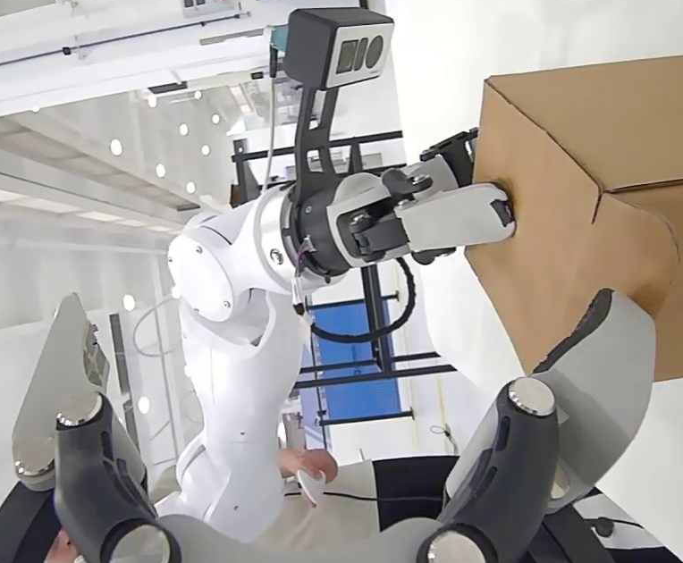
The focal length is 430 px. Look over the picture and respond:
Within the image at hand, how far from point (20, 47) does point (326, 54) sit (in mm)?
4144

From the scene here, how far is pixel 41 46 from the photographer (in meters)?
3.092

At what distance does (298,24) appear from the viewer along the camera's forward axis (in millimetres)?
206

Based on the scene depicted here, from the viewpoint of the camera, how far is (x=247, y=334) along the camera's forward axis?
1.078 feet

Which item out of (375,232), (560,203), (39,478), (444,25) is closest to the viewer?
(39,478)

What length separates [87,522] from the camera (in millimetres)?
64

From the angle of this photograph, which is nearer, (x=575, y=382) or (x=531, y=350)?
(x=575, y=382)

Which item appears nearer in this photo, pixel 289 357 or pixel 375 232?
pixel 375 232

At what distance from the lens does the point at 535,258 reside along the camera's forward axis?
0.146 m

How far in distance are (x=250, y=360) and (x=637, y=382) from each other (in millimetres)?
283

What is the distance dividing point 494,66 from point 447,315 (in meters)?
0.320

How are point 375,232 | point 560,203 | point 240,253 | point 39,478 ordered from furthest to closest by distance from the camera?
point 240,253, point 375,232, point 560,203, point 39,478

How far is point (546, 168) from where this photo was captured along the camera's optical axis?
0.127 meters

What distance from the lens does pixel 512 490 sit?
67mm

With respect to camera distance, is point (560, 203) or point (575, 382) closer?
point (575, 382)

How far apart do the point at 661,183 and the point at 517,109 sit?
2.15 inches

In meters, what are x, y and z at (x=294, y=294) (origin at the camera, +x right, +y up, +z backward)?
(-0.035, -0.008, -0.290)

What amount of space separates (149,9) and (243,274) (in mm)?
3973

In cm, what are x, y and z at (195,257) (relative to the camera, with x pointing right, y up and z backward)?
(-10.9, 1.8, -30.8)

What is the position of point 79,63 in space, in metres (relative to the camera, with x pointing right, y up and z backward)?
(-2.127, 1.749, -3.213)

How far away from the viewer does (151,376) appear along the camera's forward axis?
4.979 m

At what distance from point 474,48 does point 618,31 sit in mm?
190

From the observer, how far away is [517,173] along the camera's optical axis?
0.486 feet
